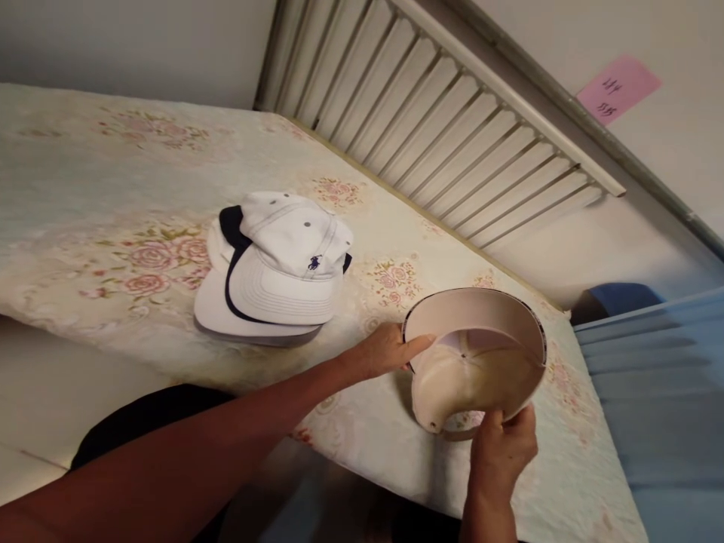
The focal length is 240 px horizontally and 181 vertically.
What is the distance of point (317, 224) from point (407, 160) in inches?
28.98

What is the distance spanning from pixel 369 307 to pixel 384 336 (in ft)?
0.630

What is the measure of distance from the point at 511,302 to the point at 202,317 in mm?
359

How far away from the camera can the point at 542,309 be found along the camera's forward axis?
852 mm

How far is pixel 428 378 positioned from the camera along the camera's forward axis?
39.2 cm

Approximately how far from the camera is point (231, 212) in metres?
0.386

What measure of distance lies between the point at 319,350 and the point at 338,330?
4.9cm

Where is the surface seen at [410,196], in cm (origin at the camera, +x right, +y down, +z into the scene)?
(20.0, -40.3, 95.9)

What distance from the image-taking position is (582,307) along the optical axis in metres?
0.944

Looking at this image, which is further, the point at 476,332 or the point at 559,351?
the point at 559,351

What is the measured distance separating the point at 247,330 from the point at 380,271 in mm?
317

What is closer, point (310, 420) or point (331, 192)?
point (310, 420)

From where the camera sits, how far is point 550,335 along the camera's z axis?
0.738 meters

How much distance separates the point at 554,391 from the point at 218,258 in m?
0.839

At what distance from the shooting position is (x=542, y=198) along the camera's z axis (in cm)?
73.2

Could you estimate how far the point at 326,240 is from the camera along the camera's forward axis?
13.28 inches

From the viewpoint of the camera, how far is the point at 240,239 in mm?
372

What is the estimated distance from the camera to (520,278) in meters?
0.972

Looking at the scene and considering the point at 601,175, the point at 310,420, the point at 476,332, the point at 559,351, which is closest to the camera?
the point at 310,420

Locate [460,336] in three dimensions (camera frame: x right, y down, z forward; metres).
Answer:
(0.166, 0.146, 0.386)

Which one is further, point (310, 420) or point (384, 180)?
point (384, 180)

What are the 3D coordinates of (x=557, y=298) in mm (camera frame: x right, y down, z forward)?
(937, 172, 1017)

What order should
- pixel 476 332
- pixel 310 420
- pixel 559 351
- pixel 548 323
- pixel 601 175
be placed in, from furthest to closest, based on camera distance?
pixel 548 323
pixel 559 351
pixel 601 175
pixel 476 332
pixel 310 420
